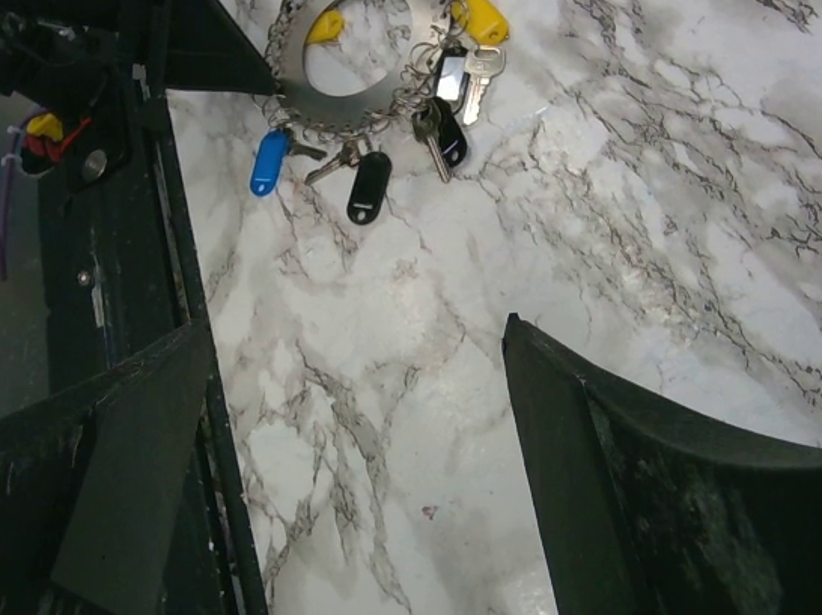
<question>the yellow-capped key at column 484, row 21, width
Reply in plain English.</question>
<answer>Width-wise, the yellow-capped key at column 484, row 21 comes in at 0.9 inches.</answer>
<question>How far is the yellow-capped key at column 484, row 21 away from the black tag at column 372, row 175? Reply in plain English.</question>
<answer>Taking depth into account, the yellow-capped key at column 484, row 21 and the black tag at column 372, row 175 are 4.6 inches apart.</answer>
